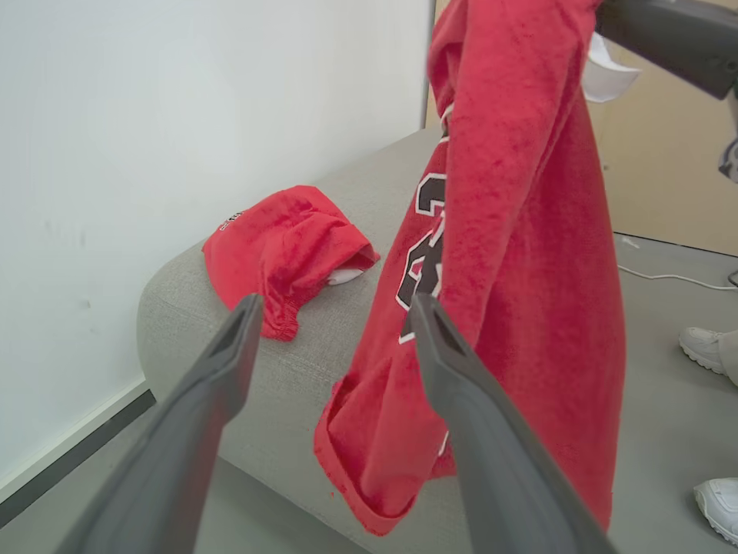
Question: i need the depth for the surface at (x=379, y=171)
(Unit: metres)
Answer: about 0.790 metres

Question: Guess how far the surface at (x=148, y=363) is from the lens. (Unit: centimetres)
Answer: about 47.4 centimetres

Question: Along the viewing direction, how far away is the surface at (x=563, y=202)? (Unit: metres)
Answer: about 0.204 metres

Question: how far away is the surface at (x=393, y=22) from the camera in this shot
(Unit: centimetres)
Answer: about 111.4 centimetres

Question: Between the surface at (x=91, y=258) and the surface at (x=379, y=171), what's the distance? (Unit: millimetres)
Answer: about 551 millimetres

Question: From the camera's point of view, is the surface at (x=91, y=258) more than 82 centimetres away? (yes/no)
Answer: no

